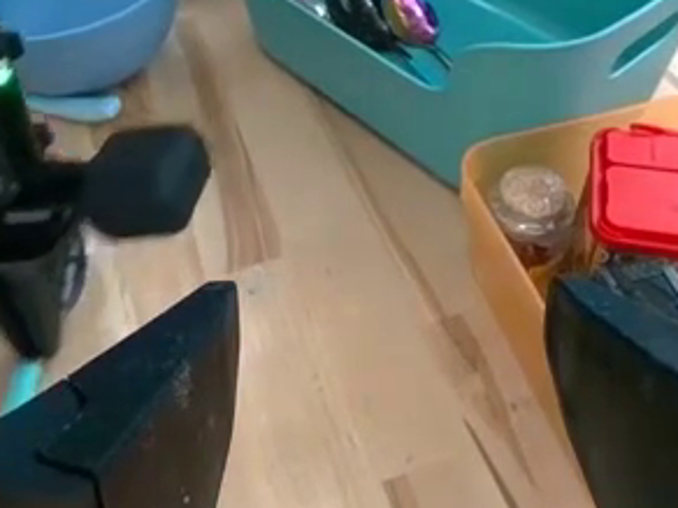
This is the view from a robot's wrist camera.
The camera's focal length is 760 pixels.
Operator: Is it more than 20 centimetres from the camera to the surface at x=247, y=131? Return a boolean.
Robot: true
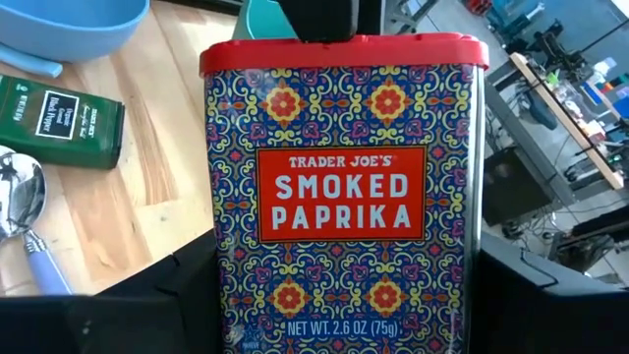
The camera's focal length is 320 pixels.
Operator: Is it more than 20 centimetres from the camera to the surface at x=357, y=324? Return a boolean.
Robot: false
